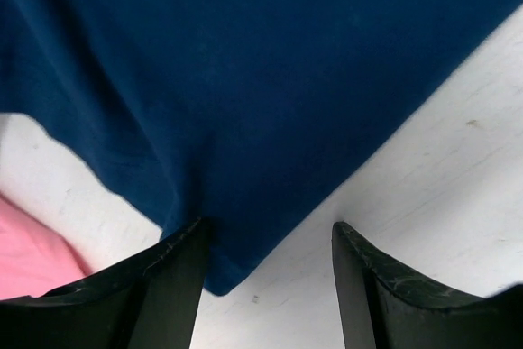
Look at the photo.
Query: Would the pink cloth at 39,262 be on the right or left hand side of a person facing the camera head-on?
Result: Right.
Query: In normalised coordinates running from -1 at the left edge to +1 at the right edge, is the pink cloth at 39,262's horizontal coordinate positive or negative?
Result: Negative.
